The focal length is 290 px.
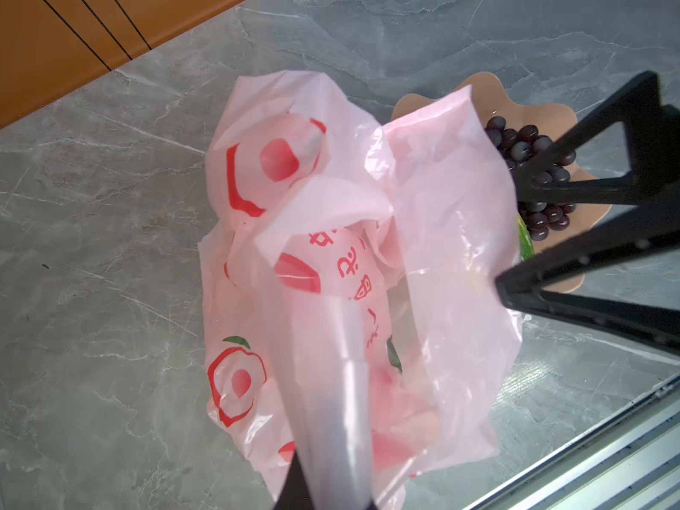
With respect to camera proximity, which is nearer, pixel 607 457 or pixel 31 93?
pixel 607 457

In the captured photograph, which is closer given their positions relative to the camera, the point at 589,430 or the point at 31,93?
the point at 589,430

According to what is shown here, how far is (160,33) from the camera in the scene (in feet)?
1.448

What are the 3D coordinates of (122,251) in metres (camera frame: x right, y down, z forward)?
(-0.295, -0.005, 0.371)

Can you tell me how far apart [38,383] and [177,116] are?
14.84 inches

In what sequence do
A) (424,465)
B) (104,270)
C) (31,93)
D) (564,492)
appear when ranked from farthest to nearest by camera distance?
(31,93) → (104,270) → (564,492) → (424,465)

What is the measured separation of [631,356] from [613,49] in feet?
1.273

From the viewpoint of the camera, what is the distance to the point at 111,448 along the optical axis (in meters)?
0.329

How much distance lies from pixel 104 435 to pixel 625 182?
21.04 inches

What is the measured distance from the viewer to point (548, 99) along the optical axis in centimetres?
40.6

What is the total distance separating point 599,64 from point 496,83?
0.208 m

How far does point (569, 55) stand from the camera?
0.417m

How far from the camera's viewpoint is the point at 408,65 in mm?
418

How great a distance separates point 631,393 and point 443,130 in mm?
400

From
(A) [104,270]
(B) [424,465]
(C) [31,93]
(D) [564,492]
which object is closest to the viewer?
(B) [424,465]

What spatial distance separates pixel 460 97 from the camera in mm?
138

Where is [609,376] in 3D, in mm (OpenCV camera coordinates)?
(304, 128, 343)

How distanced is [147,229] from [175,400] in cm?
21.1

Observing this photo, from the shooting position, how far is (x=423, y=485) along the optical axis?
0.323m

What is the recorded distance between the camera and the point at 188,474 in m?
0.325

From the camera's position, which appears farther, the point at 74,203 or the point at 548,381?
the point at 74,203

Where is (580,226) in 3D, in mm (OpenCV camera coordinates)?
(256, -29, 319)

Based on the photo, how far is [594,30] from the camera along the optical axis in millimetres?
425
